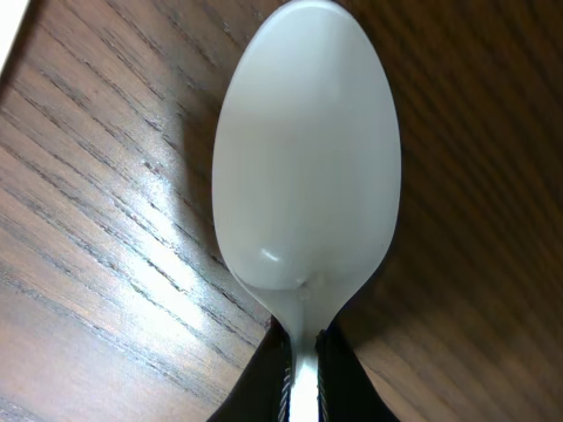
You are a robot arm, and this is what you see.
Tell me how far into the scene the spoon at 306,152 sits, measured from the camera. That's 0.073 m.
Is the spot at pixel 66,334 more in the foreground than the spot at pixel 53,38? True or false? false
depth from camera for the spot at pixel 194,82 Its depth is about 0.071 m.
Is the spot at pixel 468,329 less than 0.05 m out from the lens? True or false? false
what is distance of the spot at pixel 511,331 to the camera 0.093 m or so.
